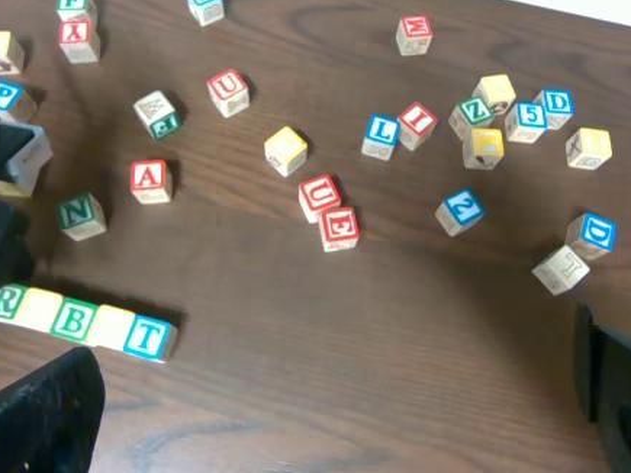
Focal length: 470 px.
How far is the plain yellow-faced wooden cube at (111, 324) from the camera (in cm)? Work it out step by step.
Real size ≈ 3.1 cm
Edge pixels: (104, 346), (117, 308)
Size in pixels = sqrt((117 - 104)^2 + (346 - 308)^2) = 40 px
Depth = focal length * real size / size in pixels = 470 * 3.1 / 40 = 36.4 cm
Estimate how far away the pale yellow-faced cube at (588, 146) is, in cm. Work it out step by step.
Real size ≈ 4.2 cm
Edge pixels: (588, 128), (588, 169)
Size in pixels = 169 - 128 = 41 px
Depth = focal length * real size / size in pixels = 470 * 4.2 / 41 = 48.1 cm
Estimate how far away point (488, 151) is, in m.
0.463
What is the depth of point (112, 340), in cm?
36.9
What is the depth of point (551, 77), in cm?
54.5
